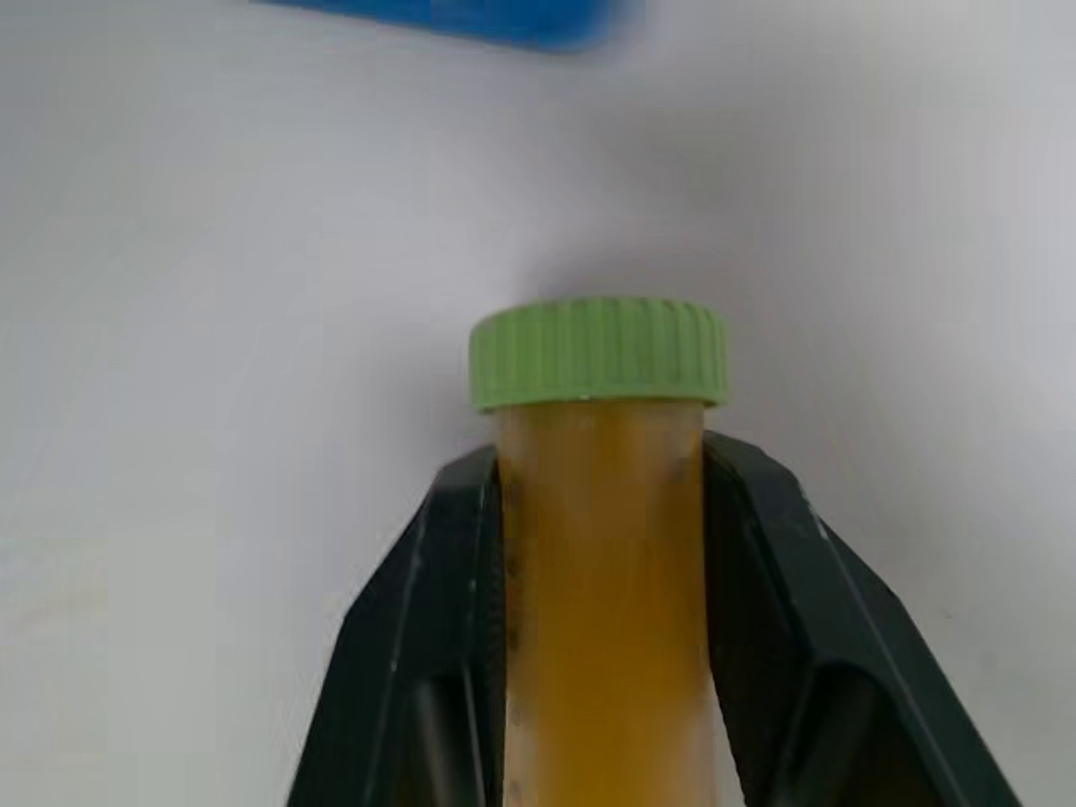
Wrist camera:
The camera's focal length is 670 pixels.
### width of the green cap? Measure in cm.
1.2

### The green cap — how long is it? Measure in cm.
3.3

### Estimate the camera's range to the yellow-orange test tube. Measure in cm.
7.7

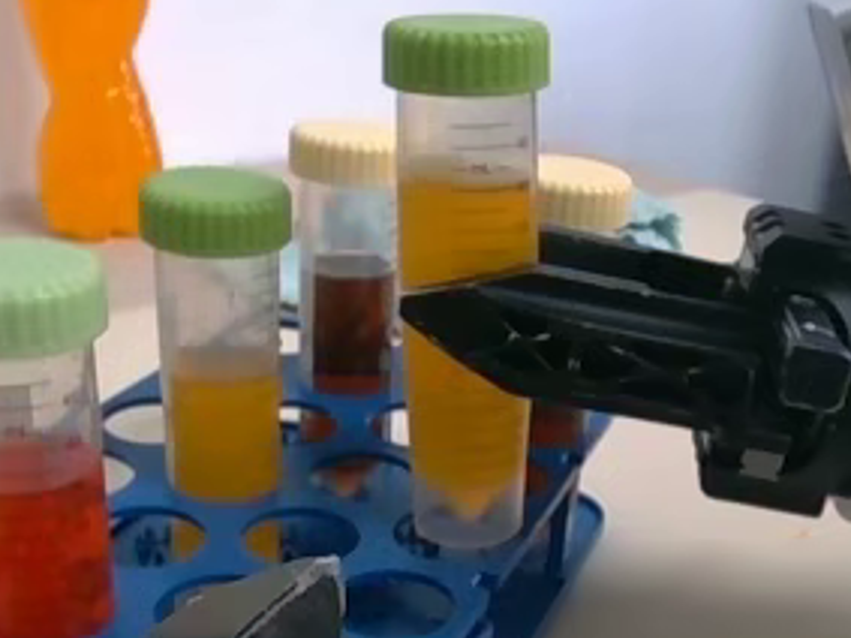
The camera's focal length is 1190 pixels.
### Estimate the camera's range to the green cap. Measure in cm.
25.5

